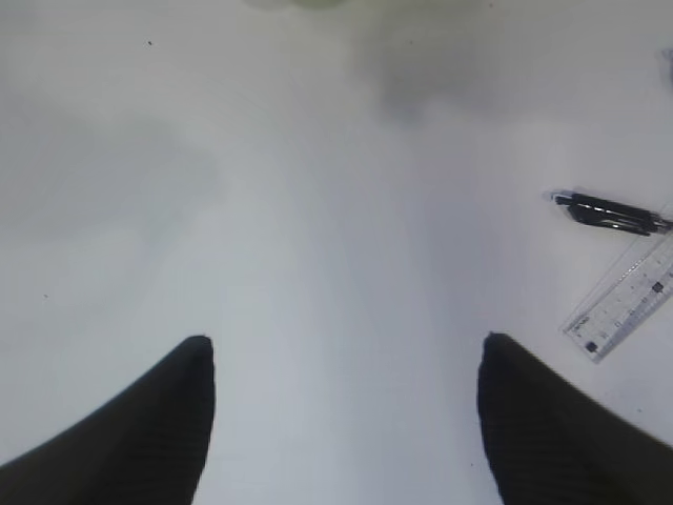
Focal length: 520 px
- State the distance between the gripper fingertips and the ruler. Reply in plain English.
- From the fingertips, the distance to the ruler comes to 24.1 cm.
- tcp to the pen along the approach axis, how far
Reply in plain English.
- The gripper's remaining advance to be level with the pen is 18.1 cm.
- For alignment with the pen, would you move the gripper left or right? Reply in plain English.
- To bring the tool in line with the pen, nudge it right.
